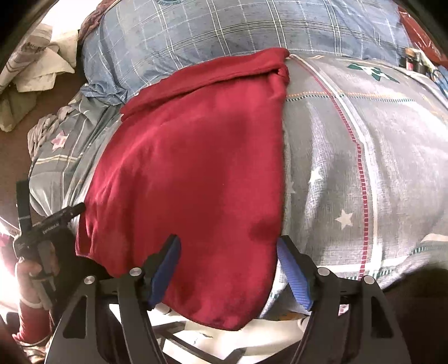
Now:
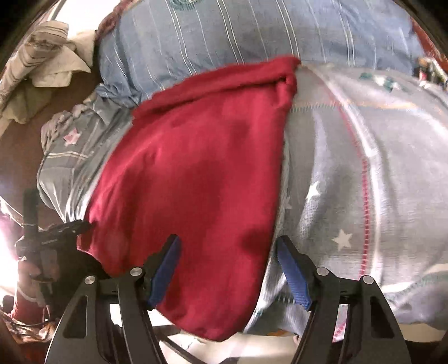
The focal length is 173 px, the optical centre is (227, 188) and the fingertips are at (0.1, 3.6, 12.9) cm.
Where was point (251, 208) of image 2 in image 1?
[257, 195]
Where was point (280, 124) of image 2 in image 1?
[277, 114]
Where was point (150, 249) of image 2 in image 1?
[153, 246]
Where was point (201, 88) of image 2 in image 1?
[191, 81]
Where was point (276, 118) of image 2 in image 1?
[272, 109]
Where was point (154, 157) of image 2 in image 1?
[151, 152]
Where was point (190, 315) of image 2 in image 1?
[205, 307]
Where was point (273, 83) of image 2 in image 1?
[265, 74]
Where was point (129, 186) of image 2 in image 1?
[126, 185]
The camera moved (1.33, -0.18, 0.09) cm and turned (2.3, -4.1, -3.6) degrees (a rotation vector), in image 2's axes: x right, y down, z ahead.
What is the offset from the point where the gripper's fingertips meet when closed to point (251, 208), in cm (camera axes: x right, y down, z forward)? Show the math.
Match in image 1: (257, 195)
Lens distortion: small
With the camera's turn undone = (257, 195) rotated by (-2.3, 4.1, 3.6) degrees = (269, 204)
Parallax in x = 269 - 251 = 18 px
Pixels from centre = 269 - 227 = 42 px
Depth = (focal length × move right - pixels from centre × move ahead) / parallax = (173 × 1.33 - 42 × 0.09) / 18 = (230.09 - 3.78) / 18 = 226.31 / 18 = 12.6 cm
Right of the camera = (x - centre x) × depth / focal length = (251 - 227) × 12.6 / 173 = 1.7 cm
Down from the camera = (y - centre y) × depth / focal length = (208 - 188) × 12.6 / 173 = 1.5 cm
Offset = (right, down, depth) - fingertips = (1.7, 1.5, 12.6) - (0.1, 3.6, 12.9) = (1.6, -2.1, -0.3) cm
Between the fingers? no
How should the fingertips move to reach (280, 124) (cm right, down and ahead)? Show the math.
Match in image 1: (277, 114)
Lens distortion: small
With the camera's turn undone = (277, 114) rotated by (-2.3, 4.1, 3.6) degrees = (294, 124)
Parallax in x = 294 - 280 = 14 px
Pixels from centre = 294 - 227 = 67 px
Depth = (focal length × move right - pixels from centre × move ahead) / parallax = (173 × 1.33 - 67 × 0.09) / 14 = (230.09 - 6.03) / 14 = 224.06 / 14 = 16.0 cm
Right of the camera ≈ 5.3 cm
Down from the camera ≈ -6.4 cm
Offset = (right, down, depth) - fingertips = (5.3, -6.4, 16.0) - (0.1, 3.6, 12.9) = (5.2, -10.0, 3.1) cm
Between the fingers? no
